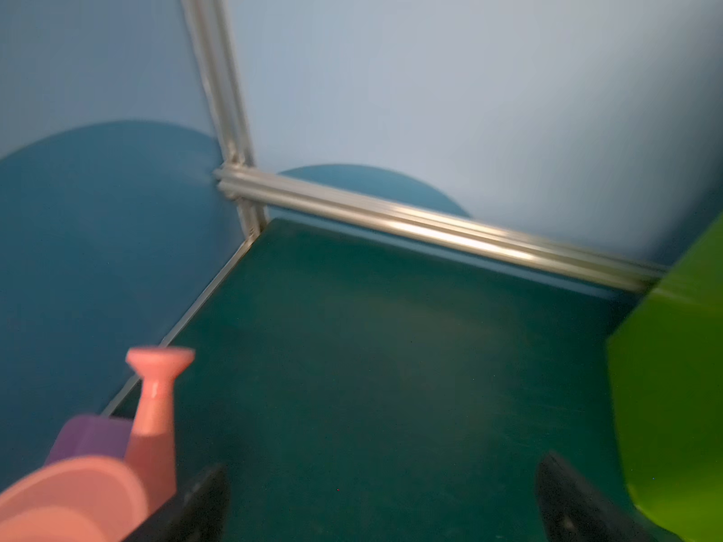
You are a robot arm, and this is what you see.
From the lens, the spot at pixel [32, 273] is about 0.276 metres away.
Of the spot at pixel [668, 396] and the spot at pixel [373, 296], the shallower in depth is the spot at pixel [668, 396].
A straight line from the spot at pixel [512, 239] to the spot at pixel [91, 24] would be 0.473 metres long.
